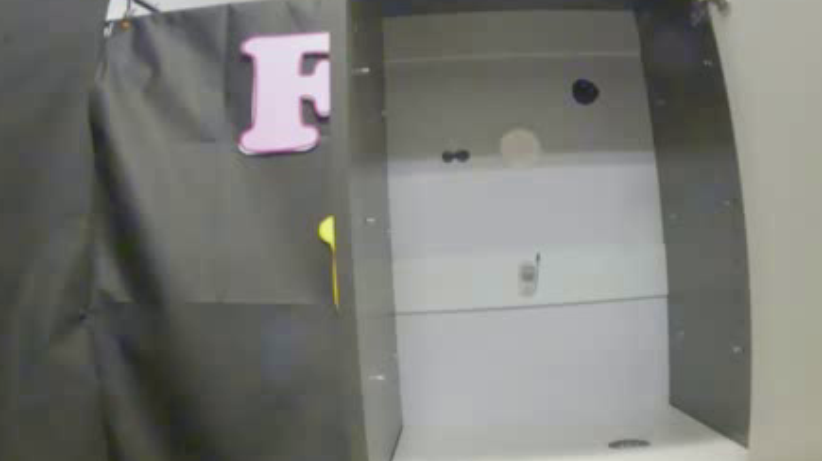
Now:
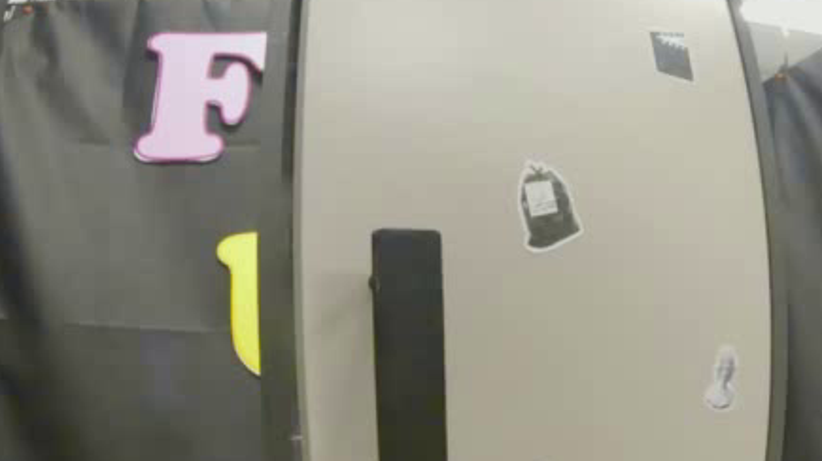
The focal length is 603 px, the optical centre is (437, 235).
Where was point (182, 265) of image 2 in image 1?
[290, 245]
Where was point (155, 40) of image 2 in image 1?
[248, 44]
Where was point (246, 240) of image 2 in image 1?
[333, 221]
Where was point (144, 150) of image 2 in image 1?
[247, 144]
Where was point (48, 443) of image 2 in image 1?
[170, 410]
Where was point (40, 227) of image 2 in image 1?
[158, 220]
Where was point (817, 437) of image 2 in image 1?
out of view
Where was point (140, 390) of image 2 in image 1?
[255, 359]
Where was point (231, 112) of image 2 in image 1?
[322, 105]
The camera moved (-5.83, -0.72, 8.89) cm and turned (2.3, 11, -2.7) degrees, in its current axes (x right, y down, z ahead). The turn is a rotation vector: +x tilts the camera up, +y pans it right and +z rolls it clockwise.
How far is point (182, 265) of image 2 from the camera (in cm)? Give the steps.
In image 1: (290, 245)
Lens distortion: too large to triangulate
Depth by eye ≈ 96.5 cm
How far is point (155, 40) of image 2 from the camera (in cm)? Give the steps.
In image 1: (248, 44)
Lens distortion: too large to triangulate
Depth by eye ≈ 108.9 cm
